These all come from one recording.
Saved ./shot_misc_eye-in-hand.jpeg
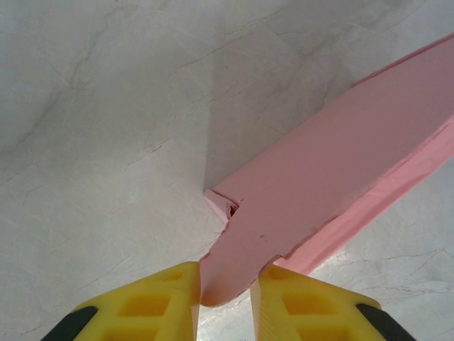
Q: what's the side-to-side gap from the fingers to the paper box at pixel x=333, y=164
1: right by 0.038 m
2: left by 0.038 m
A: 1: right by 0.038 m
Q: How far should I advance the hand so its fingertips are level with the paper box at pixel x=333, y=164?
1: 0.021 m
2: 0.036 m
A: 1: 0.021 m
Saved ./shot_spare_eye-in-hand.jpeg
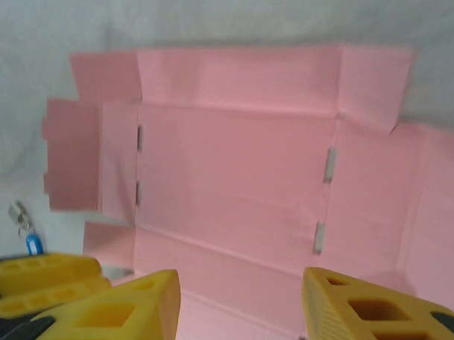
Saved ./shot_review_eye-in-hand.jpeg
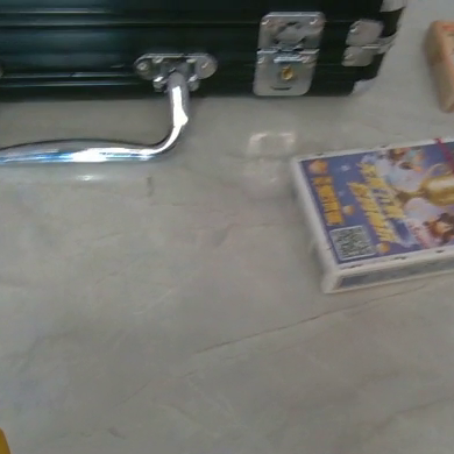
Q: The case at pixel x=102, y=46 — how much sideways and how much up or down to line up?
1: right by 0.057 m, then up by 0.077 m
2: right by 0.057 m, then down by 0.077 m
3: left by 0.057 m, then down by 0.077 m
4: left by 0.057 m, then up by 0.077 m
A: 4: left by 0.057 m, then up by 0.077 m
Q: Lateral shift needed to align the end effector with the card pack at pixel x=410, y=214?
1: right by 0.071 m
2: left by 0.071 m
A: 1: right by 0.071 m
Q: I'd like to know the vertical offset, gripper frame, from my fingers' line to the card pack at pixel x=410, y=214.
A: Up by 0.015 m.
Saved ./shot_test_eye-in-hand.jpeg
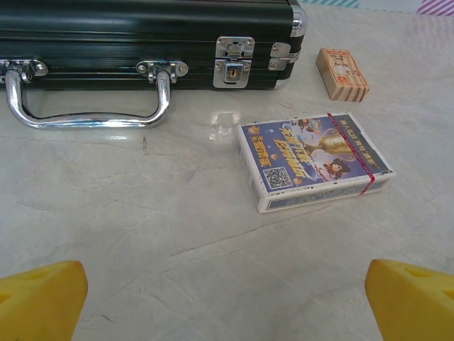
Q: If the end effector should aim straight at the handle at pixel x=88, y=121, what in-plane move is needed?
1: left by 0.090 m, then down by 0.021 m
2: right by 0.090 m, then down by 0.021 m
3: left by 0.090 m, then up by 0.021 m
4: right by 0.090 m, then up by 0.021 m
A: 3: left by 0.090 m, then up by 0.021 m
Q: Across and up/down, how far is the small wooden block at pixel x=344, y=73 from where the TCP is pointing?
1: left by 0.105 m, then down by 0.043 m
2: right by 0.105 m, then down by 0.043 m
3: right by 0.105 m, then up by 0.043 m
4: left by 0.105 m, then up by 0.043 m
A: 3: right by 0.105 m, then up by 0.043 m
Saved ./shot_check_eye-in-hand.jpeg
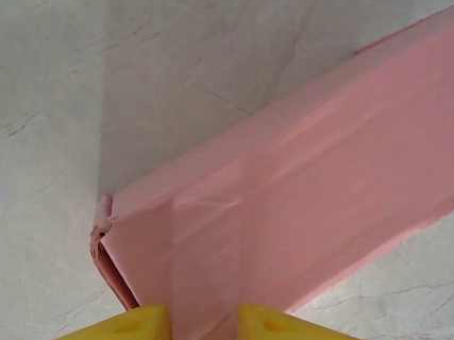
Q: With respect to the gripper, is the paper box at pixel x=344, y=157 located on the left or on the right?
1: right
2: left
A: 1: right
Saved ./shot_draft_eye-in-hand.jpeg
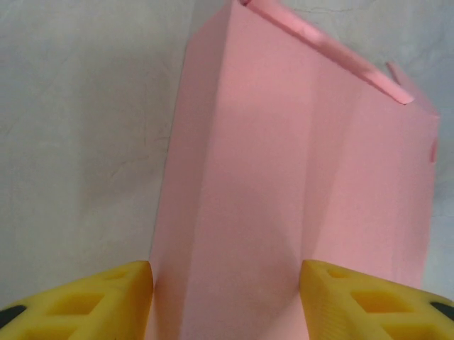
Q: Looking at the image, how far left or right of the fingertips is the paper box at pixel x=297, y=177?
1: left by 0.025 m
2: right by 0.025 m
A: 2: right by 0.025 m
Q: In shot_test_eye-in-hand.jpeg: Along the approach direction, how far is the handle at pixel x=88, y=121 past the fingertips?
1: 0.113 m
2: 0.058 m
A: 1: 0.113 m
